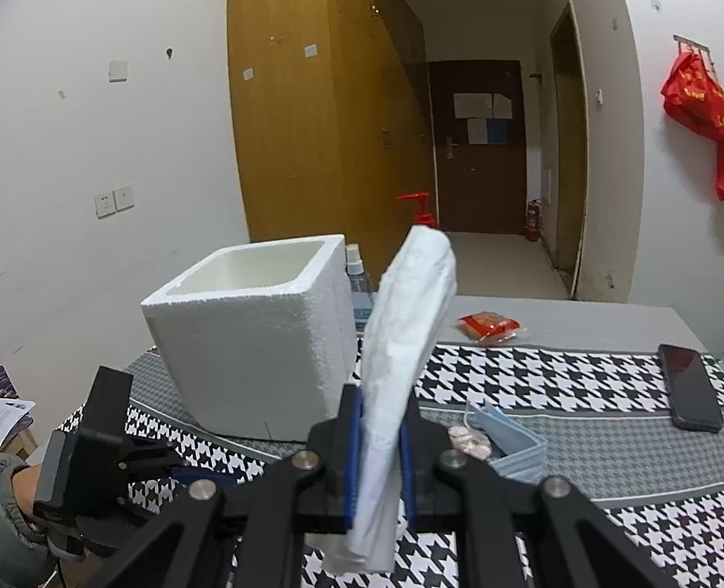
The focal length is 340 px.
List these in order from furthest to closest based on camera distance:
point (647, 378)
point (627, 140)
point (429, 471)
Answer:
point (627, 140), point (647, 378), point (429, 471)

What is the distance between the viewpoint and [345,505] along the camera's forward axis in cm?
6.7

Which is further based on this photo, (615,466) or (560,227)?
(560,227)

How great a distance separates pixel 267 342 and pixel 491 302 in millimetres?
408

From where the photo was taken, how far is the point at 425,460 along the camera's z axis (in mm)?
81

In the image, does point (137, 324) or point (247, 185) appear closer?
point (137, 324)

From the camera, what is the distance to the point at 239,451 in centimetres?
30.8

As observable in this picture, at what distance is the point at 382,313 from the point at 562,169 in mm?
2851

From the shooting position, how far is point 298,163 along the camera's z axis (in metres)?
1.503

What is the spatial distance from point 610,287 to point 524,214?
2.455 m

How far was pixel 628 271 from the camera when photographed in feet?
3.630

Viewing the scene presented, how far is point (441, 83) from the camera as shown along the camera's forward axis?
10.541 feet

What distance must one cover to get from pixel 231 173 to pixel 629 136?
187.1 cm

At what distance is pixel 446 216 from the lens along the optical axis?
385.1 cm

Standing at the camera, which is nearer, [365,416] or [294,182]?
[365,416]

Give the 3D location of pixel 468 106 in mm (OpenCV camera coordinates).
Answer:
(1155, -2098, 3229)

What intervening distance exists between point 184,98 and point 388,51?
1474mm

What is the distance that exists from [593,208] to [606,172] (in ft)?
0.955

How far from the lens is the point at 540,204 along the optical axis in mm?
3272

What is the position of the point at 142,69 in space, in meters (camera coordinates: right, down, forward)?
(-0.908, -0.925, 0.939)

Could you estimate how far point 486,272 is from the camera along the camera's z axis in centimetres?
270.2

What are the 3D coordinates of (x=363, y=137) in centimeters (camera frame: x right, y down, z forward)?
(0.1, -82.9, 166.0)

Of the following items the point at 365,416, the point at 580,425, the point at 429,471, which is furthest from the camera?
the point at 580,425
